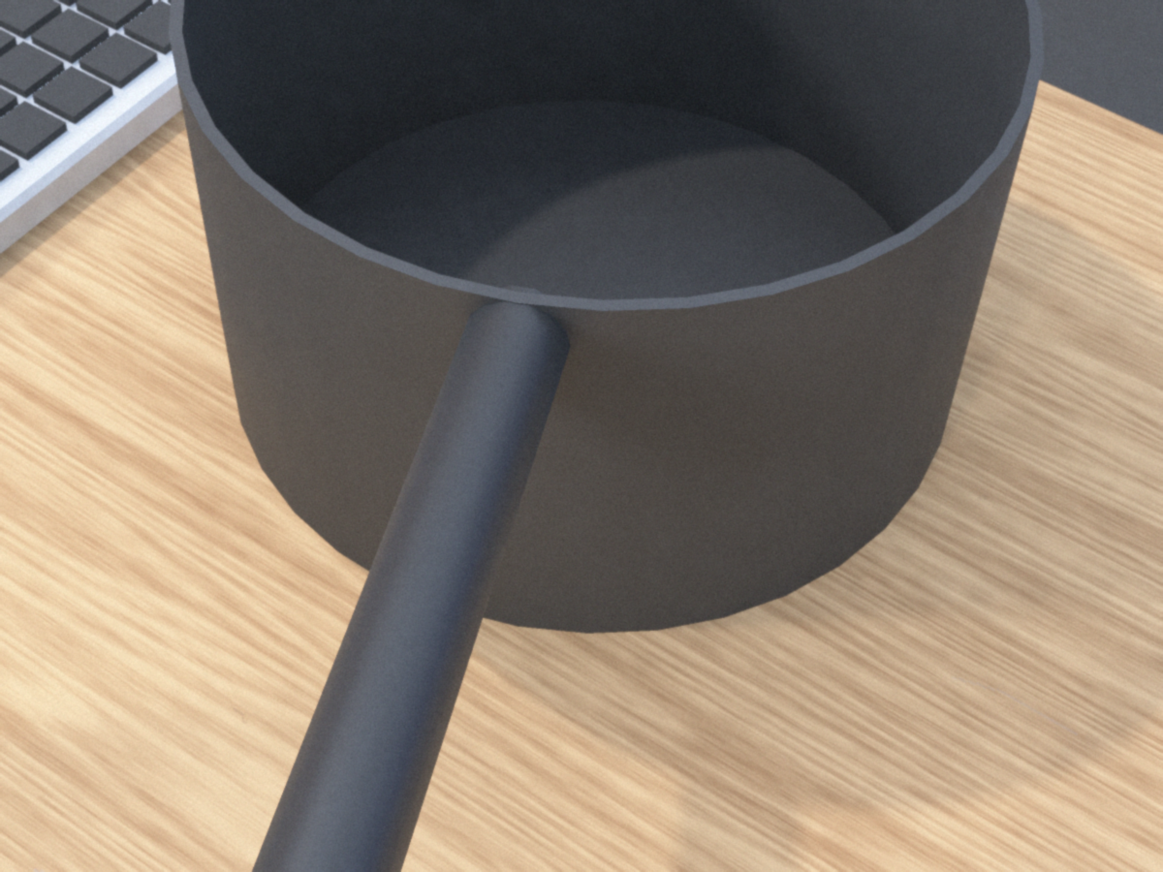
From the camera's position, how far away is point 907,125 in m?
0.59

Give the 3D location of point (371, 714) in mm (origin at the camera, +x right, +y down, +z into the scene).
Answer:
(-33, 44, 346)

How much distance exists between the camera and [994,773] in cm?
50.1

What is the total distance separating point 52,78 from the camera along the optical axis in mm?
630

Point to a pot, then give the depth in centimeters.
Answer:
[653,397], 45.7 centimeters

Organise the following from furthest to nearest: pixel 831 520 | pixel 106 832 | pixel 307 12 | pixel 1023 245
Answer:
pixel 1023 245 > pixel 307 12 > pixel 831 520 > pixel 106 832

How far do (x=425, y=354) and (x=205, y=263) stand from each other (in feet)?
0.54

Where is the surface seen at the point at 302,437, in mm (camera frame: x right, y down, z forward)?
(-66, 0, 513)

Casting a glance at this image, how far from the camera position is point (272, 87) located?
22.55 inches

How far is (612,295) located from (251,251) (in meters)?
0.14

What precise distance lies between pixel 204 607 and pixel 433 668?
0.18m

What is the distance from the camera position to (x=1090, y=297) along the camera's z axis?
1.977 ft

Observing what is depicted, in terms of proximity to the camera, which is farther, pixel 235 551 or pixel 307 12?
pixel 307 12

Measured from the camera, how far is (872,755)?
19.83 inches

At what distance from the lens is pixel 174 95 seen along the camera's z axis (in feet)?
2.08

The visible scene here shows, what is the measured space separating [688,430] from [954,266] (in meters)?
0.07

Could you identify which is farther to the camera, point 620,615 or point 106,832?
point 620,615

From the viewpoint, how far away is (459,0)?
60.8 cm
